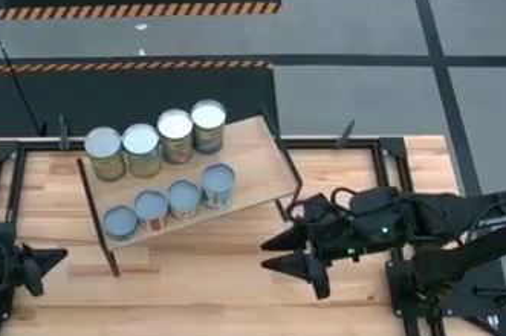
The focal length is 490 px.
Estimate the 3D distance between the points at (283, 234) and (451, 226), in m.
0.241
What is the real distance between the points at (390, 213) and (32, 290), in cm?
55.4
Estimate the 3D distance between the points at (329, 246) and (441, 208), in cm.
16.2
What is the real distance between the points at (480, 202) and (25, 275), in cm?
69.3
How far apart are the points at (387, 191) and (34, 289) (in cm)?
55.6
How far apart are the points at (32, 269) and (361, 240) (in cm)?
51.0
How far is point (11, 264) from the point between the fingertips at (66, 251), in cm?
10.8
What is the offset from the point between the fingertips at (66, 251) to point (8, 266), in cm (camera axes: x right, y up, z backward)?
-7.8, -2.0, 7.9
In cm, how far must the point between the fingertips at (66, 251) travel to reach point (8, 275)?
11.7
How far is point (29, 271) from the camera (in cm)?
77.9
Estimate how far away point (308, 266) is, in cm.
68.1
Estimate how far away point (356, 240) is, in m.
0.710
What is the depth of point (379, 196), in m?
0.644
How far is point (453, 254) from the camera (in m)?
0.883
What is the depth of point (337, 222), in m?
0.676
